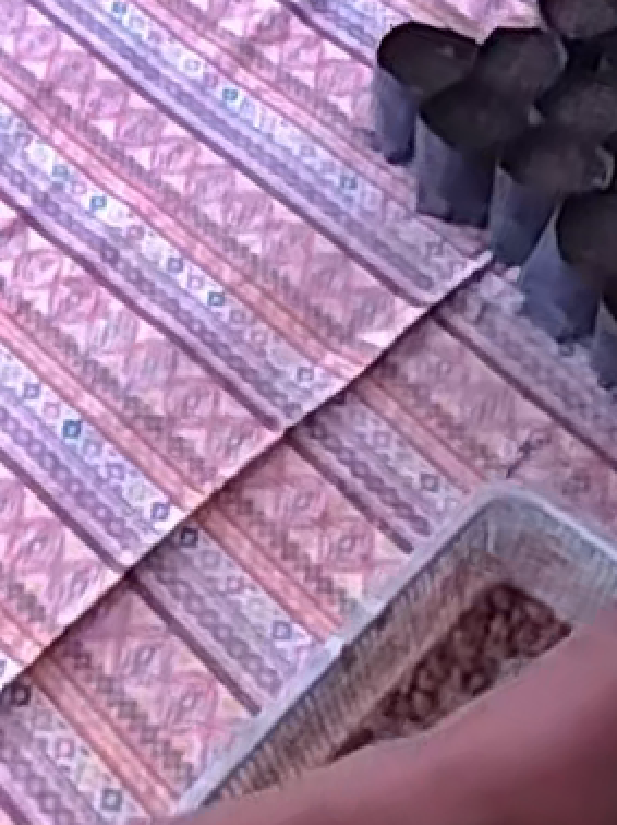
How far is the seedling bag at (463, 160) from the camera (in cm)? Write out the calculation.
Endpoints: (485, 87), (430, 215)
True size ≈ 9.0 cm
Size in the image = √((485 - 430)² + (215 - 87)²) = 139 px
Focal length ≈ 1380 px
Distance = focal length · true size / size in the image = 1380 · 9.0 / 139 = 89.4 cm
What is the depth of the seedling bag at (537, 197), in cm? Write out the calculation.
Endpoints: (489, 249), (601, 144)
True size ≈ 9.6 cm
Size in the image = √((601 - 489)² + (249 - 144)²) = 154 px
Distance = focal length · true size / size in the image = 1380 · 9.6 / 154 = 86.0 cm
